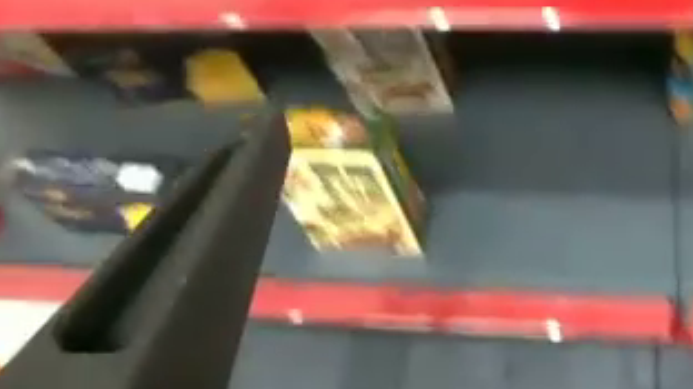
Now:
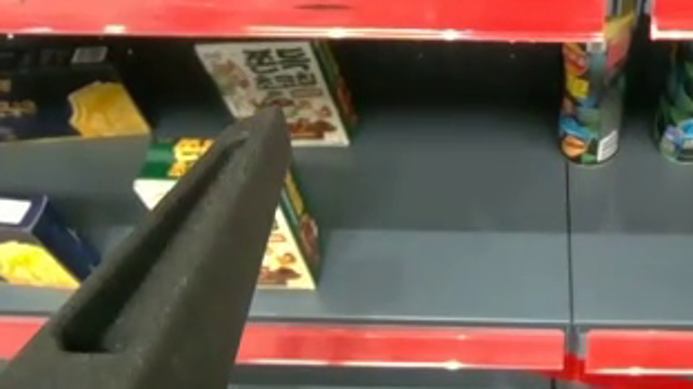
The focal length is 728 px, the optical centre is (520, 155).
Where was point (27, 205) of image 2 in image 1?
[152, 170]
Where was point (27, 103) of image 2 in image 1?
[152, 71]
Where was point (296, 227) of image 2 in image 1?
[400, 191]
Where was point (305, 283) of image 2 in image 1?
[411, 245]
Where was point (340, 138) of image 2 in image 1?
[443, 99]
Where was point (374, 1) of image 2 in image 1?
out of view
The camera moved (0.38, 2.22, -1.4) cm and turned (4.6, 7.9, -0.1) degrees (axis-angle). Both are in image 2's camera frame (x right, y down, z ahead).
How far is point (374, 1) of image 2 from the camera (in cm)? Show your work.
Match in image 1: out of view, so can't triangulate
Depth ≈ 34.4 cm
